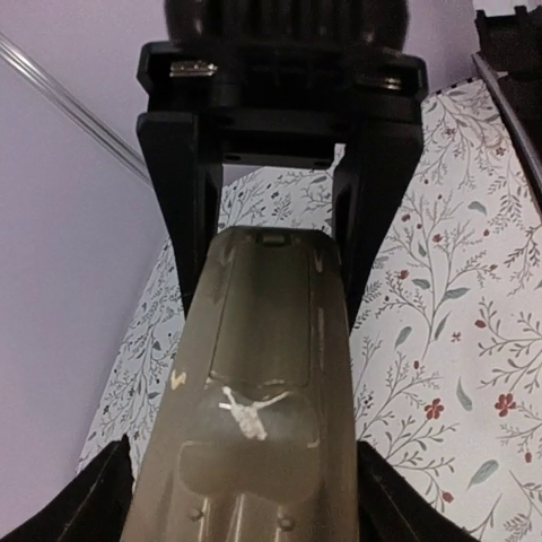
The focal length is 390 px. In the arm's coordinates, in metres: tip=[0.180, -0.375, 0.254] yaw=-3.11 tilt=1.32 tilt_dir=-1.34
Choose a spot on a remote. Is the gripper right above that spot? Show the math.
Remote: at (258, 373)
Spot straight below the gripper: (238, 460)
Error right in the image ≈ 0.018 m
Error up in the image ≈ 0.014 m
Image right, in the arm's axes = (cos(yaw), sin(yaw)) = (cos(-3.11), sin(-3.11)) = (-1.000, -0.032)
Image up, in the arm's axes = (-sin(yaw), cos(yaw)) = (0.032, -1.000)
Move = error right × image right + error up × image up = 0.018 × (-1.000, -0.032) + 0.014 × (0.032, -1.000) = (-0.018, -0.015) m
Target = tip + move = (0.180, -0.375) + (-0.018, -0.015) = (0.162, -0.390) m
Distance to move = √((-0.018)² + (-0.015)²) = 0.023 m
Lined up (within 0.02 m)? 0.023 ≥ 0.02, so no
